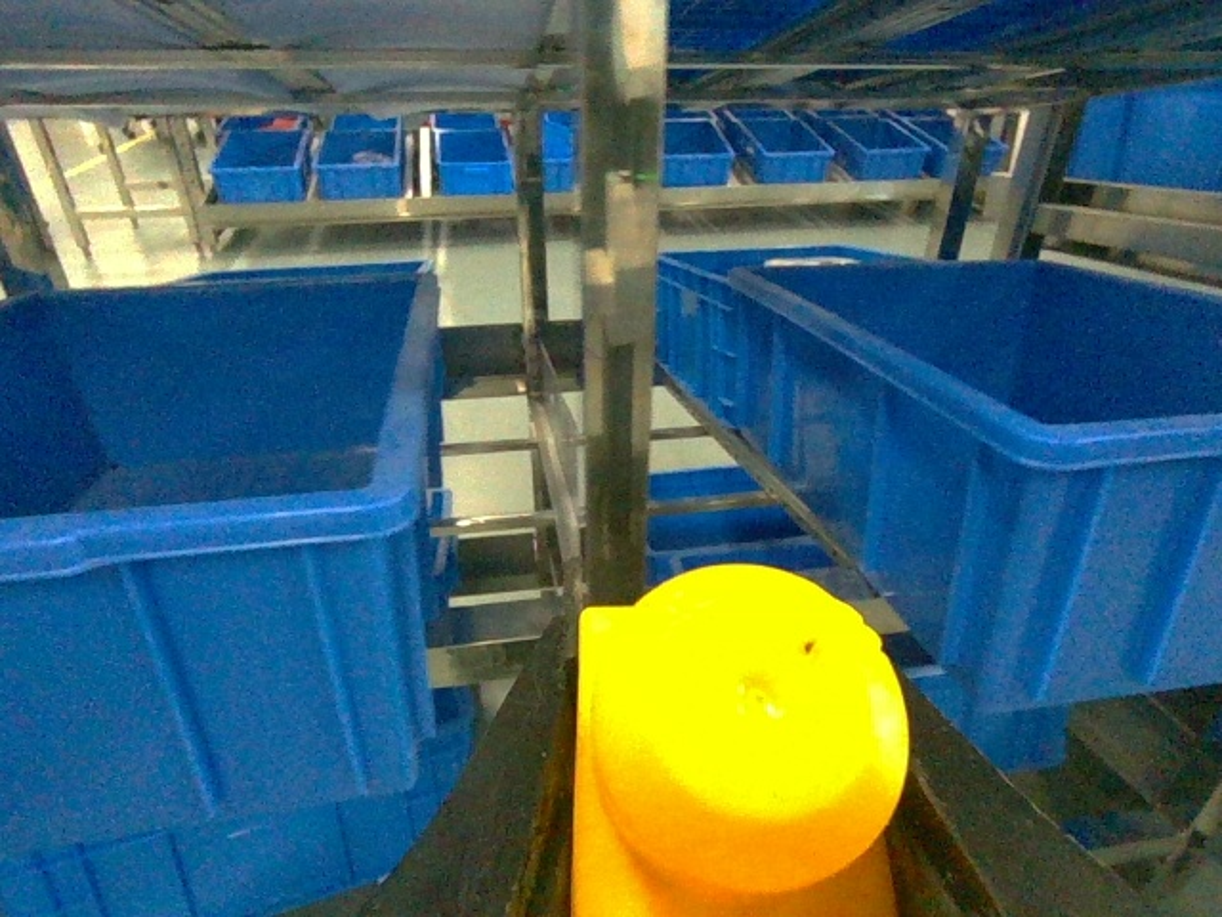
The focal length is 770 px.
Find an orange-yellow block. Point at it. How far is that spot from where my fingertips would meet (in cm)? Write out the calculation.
Where the fingertips would meet: pixel (694, 649), depth ~ 10.0 cm
Orange-yellow block: pixel (747, 734), depth ~ 6.4 cm
Forward = object depth - fingertip depth = 6.4 - 10.0 = -3.6 cm
Right of the fingertips ~ 0.1 cm
Down from the fingertips ~ -0.1 cm
Straight-line distance = sqrt(forward**2 + right**2 + down**2) = sqrt((-3.6)**2 + 0.1**2 + (-0.1)**2) = 3.6 cm
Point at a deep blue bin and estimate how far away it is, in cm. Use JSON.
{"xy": [210, 554], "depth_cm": 29.2}
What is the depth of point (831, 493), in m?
0.604
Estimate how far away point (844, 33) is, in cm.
58.1
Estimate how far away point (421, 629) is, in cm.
36.5
